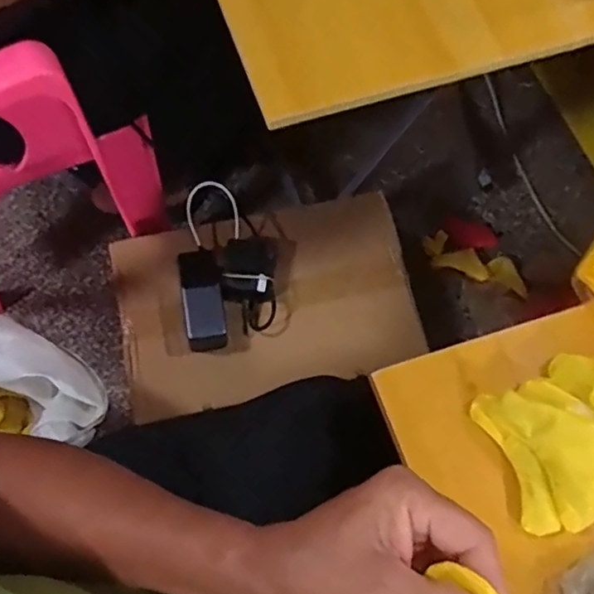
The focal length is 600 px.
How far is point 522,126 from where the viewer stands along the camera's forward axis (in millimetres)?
1361

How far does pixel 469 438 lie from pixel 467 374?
0.055 metres

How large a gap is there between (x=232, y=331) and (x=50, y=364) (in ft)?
0.873

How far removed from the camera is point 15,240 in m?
1.071

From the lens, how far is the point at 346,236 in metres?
0.986

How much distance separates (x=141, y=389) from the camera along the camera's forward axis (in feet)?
2.565

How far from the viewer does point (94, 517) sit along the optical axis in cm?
29.8

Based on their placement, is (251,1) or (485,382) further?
(251,1)

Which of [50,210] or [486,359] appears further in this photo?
[50,210]

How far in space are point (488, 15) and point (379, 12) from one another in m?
0.107

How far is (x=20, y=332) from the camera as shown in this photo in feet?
2.139

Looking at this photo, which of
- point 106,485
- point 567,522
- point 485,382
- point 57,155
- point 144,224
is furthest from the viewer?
point 144,224

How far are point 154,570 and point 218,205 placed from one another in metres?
0.639

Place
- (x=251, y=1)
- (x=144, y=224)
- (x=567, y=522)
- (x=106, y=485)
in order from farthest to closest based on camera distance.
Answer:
(x=144, y=224)
(x=251, y=1)
(x=567, y=522)
(x=106, y=485)

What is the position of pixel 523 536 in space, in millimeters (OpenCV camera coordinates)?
(168, 179, 441)

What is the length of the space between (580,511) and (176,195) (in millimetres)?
823

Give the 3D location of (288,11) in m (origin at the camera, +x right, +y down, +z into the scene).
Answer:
(-0.010, -0.257, 0.579)

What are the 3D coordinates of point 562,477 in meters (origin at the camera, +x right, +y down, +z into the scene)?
(0.191, 0.132, 0.434)

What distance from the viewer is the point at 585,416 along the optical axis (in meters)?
0.444

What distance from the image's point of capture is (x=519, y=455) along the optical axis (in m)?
0.455

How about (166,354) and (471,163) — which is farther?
(471,163)

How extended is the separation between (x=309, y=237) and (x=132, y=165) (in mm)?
290

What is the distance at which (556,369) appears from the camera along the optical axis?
1.619 ft
